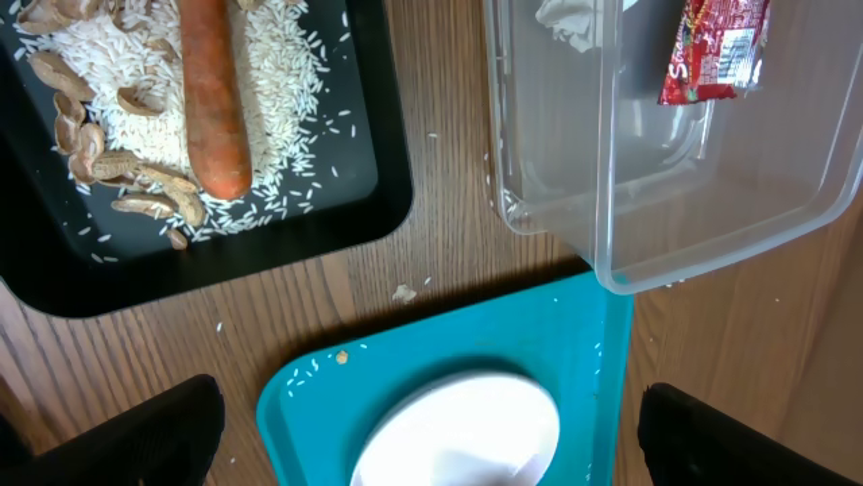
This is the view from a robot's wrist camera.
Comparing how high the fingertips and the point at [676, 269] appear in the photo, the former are lower.
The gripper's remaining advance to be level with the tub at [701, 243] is 15 centimeters.
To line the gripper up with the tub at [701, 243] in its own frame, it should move 15 centimeters right and 4 centimeters down.
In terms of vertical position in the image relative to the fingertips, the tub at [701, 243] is further up.
